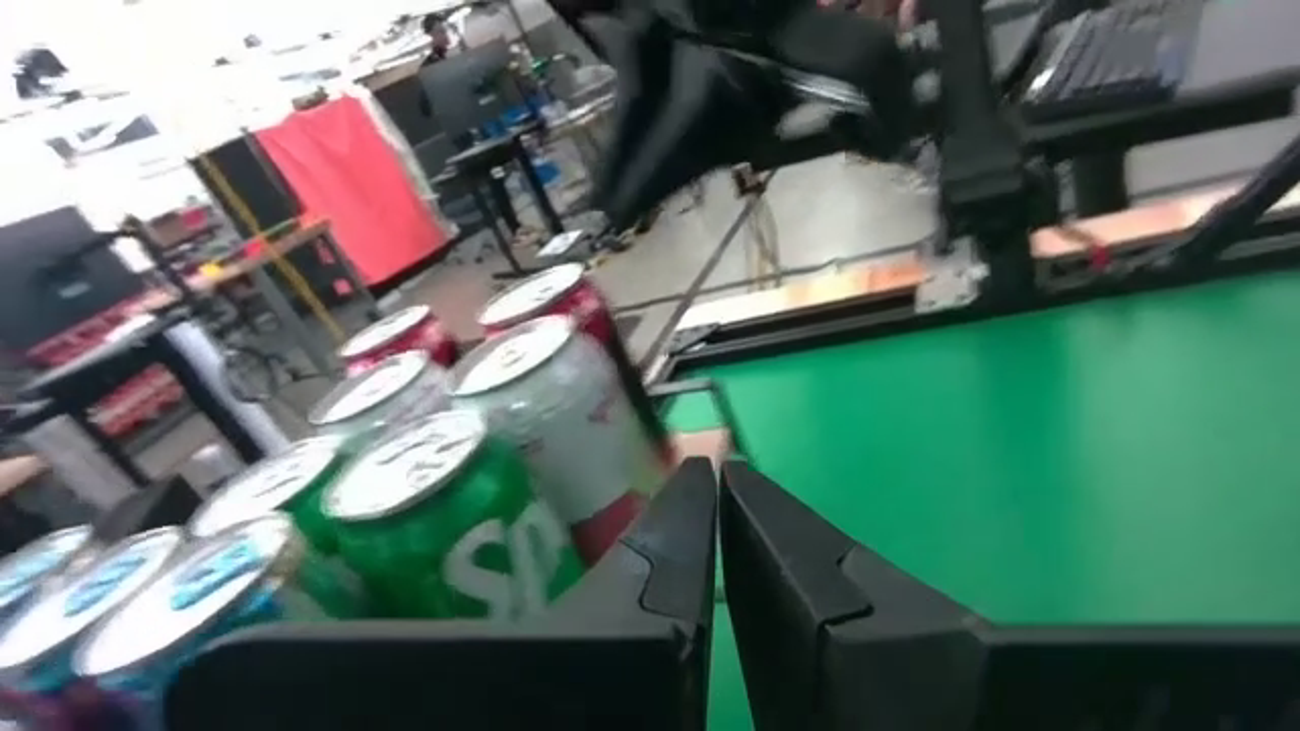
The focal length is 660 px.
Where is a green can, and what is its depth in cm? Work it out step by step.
Location: (453, 541)
Edge pixels: (368, 582), (529, 482)
Apparent size = sqrt((529 - 368)^2 + (582 - 482)^2) = 190 px
Physical size: about 5.5 cm
Depth = focal length * physical size / apparent size = 660 * 5.5 / 190 = 19.1 cm
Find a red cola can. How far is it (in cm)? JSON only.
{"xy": [409, 331], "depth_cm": 35.9}
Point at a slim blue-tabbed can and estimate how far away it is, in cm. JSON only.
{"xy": [250, 577], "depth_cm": 16.4}
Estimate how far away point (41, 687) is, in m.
0.175
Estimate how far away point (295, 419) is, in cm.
353.3
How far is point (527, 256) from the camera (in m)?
4.564
